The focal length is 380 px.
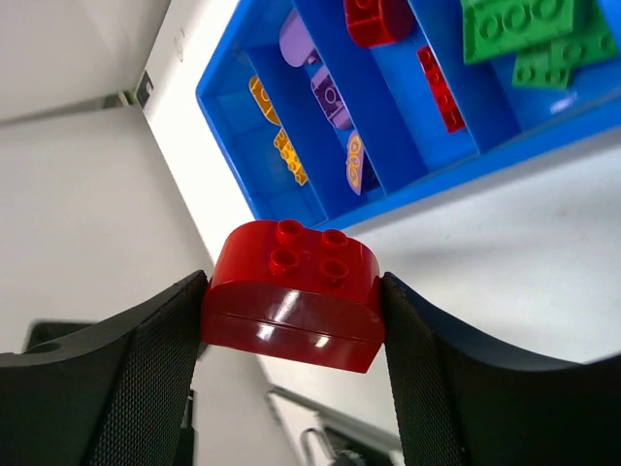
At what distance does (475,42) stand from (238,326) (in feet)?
0.71

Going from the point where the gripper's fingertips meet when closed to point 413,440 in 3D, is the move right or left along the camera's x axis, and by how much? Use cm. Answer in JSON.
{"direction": "right", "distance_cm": 3.5}

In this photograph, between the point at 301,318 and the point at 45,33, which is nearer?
the point at 301,318

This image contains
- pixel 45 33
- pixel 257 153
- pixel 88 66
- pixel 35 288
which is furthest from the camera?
pixel 35 288

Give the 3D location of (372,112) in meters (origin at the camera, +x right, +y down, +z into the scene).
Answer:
(0.049, -0.101, 0.303)

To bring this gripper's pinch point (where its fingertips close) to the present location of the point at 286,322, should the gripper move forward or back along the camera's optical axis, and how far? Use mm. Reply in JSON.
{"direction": "back", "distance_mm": 20}

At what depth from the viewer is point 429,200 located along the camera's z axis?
0.34 metres

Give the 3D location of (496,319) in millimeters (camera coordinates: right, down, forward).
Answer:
(166, 73, 338)

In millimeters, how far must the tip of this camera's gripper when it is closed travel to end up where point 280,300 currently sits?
26

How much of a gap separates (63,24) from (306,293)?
59.8cm

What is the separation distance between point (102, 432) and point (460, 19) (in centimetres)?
27.8

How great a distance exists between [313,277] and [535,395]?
0.267 feet

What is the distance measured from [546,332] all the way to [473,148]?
0.530ft

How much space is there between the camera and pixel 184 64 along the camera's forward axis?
1.898ft

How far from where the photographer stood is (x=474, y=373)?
0.07m

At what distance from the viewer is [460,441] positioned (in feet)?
0.24

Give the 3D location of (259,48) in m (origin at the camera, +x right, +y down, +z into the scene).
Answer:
(-0.048, -0.180, 0.357)

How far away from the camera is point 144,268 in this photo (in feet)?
2.65

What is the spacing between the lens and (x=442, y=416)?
0.08 metres

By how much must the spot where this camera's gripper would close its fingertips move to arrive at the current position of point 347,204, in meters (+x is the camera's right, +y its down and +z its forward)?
(0.043, -0.050, 0.227)

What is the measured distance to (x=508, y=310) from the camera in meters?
0.33

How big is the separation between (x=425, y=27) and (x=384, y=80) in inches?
3.78

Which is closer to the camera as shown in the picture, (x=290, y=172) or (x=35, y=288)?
(x=290, y=172)

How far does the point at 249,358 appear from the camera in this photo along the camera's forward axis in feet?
3.02

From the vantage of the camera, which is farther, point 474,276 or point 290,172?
point 290,172

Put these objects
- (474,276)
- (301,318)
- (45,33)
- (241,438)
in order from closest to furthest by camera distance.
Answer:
(301,318) → (474,276) → (45,33) → (241,438)

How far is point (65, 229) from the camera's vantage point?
0.73 m
